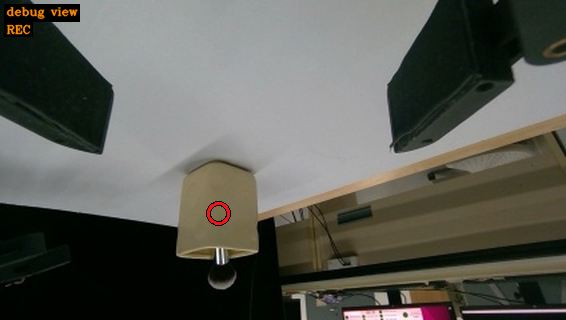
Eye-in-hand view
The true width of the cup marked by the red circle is 9.4 centimetres.
